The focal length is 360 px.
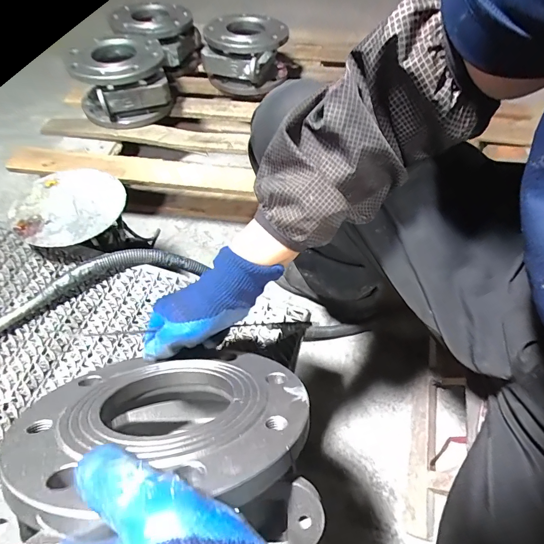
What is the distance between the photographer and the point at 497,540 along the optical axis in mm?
233

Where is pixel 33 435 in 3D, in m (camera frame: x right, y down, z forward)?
(-0.159, 0.109, 0.238)

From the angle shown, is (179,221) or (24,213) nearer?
(24,213)

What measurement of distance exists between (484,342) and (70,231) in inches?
21.05

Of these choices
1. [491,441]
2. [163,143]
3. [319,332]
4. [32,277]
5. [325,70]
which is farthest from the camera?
[325,70]

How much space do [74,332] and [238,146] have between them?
1.752 ft

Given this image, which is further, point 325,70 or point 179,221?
point 325,70

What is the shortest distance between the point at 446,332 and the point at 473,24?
264 millimetres

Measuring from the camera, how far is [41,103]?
1033mm

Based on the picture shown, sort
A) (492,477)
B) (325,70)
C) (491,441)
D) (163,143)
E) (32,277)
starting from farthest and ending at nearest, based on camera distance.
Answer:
(325,70) > (163,143) > (32,277) > (491,441) > (492,477)

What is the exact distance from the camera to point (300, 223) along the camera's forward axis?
0.29m

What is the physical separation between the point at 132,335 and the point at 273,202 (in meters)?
0.29

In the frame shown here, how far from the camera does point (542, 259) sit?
0.653 feet

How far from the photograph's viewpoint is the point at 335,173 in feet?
0.96

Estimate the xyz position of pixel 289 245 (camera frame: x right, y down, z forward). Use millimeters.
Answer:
(16, -24, 321)

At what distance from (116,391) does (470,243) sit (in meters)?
0.35

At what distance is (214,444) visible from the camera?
22.3cm

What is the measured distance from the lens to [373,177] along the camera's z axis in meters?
0.31

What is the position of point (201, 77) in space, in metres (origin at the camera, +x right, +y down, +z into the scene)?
(-0.198, -0.541, 0.992)

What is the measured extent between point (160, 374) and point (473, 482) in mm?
285

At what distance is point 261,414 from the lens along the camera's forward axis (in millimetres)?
256

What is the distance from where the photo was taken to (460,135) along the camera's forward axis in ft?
0.83

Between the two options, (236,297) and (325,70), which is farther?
(325,70)
